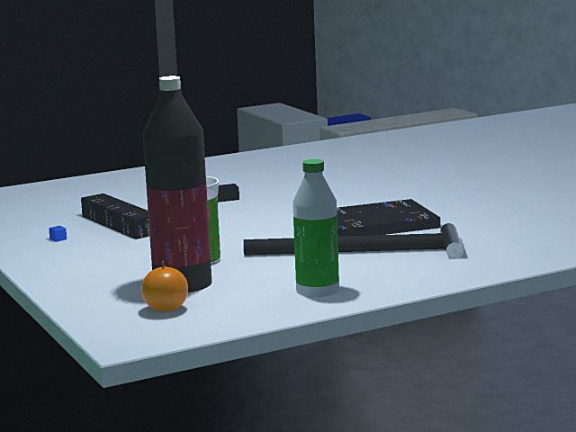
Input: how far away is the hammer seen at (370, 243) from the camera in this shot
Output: ~214 centimeters
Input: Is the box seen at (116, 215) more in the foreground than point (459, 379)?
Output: yep
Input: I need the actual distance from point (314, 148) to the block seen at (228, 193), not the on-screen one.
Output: ~45 centimeters
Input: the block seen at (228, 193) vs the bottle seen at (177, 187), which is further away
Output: the block
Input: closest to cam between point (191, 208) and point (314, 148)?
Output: point (191, 208)
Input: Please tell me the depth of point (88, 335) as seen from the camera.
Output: ~183 centimeters
